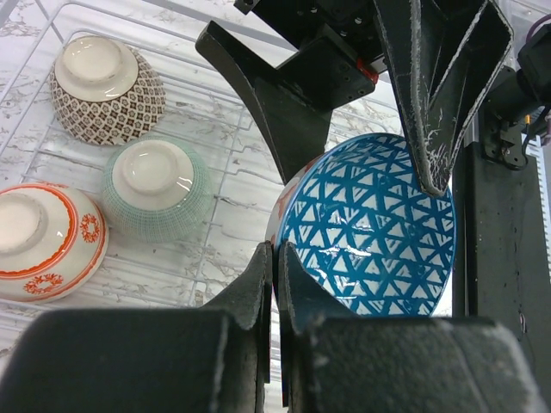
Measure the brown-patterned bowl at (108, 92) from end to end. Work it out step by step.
Actual span ≈ 10.6 cm
Edge pixels: (66, 129), (140, 55)
Span in the image = √((140 - 66)² + (129 - 55)²) = 105 px
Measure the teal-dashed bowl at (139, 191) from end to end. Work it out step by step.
Actual span ≈ 9.9 cm
Edge pixels: (102, 188), (211, 188)
Span in the image = 211 - 102 = 109 px
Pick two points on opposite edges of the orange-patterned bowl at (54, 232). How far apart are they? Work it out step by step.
Actual span ≈ 10.1 cm
Edge pixels: (54, 184), (54, 299)
Span in the image = 299 - 184 = 115 px
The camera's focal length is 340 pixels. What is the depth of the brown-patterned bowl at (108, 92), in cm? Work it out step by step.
Depth = focal length × actual span / span in the image = 340 × 10.6 / 105 = 34.3 cm
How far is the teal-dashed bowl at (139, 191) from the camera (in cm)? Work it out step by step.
Depth = focal length × actual span / span in the image = 340 × 9.9 / 109 = 30.9 cm
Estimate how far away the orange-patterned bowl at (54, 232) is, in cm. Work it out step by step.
Depth = focal length × actual span / span in the image = 340 × 10.1 / 115 = 29.9 cm
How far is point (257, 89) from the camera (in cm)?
20.4
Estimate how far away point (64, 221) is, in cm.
28.1
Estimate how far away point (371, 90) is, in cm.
21.1
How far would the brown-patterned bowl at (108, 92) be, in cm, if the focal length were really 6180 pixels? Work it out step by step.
Depth = focal length × actual span / span in the image = 6180 × 10.6 / 105 = 623.9 cm
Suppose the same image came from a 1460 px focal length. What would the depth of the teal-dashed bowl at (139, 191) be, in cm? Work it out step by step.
Depth = focal length × actual span / span in the image = 1460 × 9.9 / 109 = 132.6 cm
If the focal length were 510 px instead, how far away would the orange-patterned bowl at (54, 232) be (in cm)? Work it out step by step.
Depth = focal length × actual span / span in the image = 510 × 10.1 / 115 = 44.8 cm
